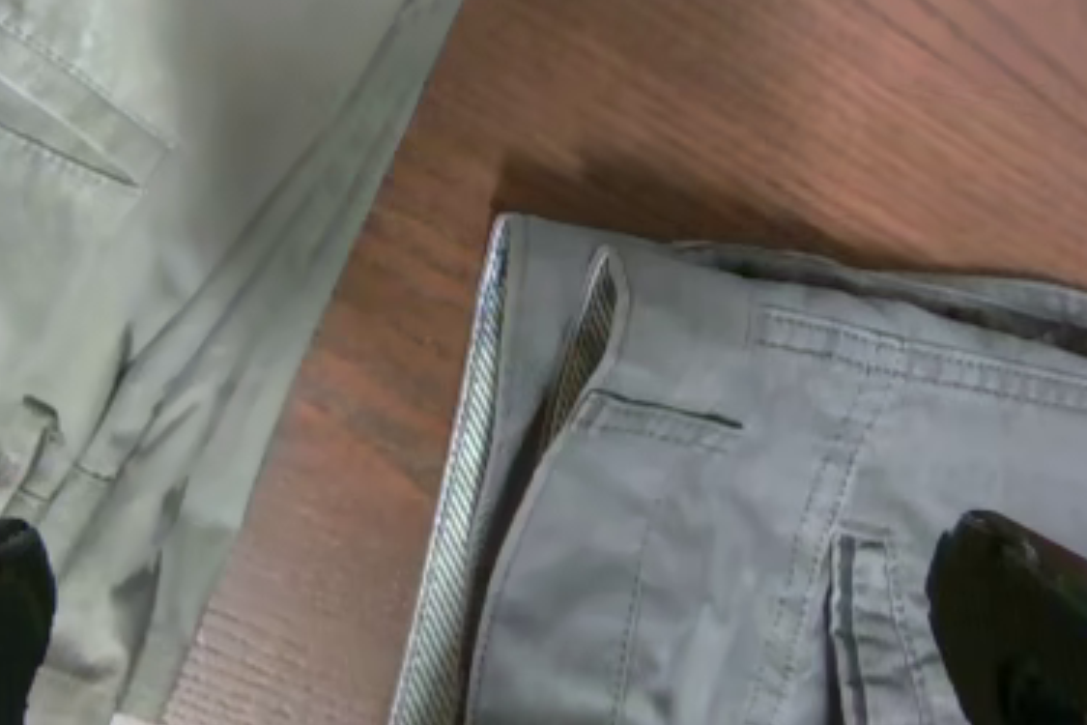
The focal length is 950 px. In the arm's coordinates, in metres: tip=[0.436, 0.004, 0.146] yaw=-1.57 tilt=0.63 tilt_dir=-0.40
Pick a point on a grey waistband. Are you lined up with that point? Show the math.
Grey waistband: at (975, 372)
Going straight down, the gripper lands at: (326, 427)
Error right in the image ≈ 0.192 m
Error up in the image ≈ 0.015 m
Image right, in the arm's axes = (cos(yaw), sin(yaw)) = (cos(-1.57), sin(-1.57)) = (0.001, -1.000)
Image up, in the arm's axes = (-sin(yaw), cos(yaw)) = (1.000, 0.001)
Move = error right × image right + error up × image up = 0.192 × (0.001, -1.000) + 0.015 × (1.000, 0.001) = (0.015, -0.192) m
Goal = tip + move = (0.436, 0.004) + (0.015, -0.192) = (0.451, -0.188) m
Distance to move = √(0.015² + (-0.192)²) = 0.193 m
Lined up (within 0.02 m)? 0.193 ≥ 0.02, so no
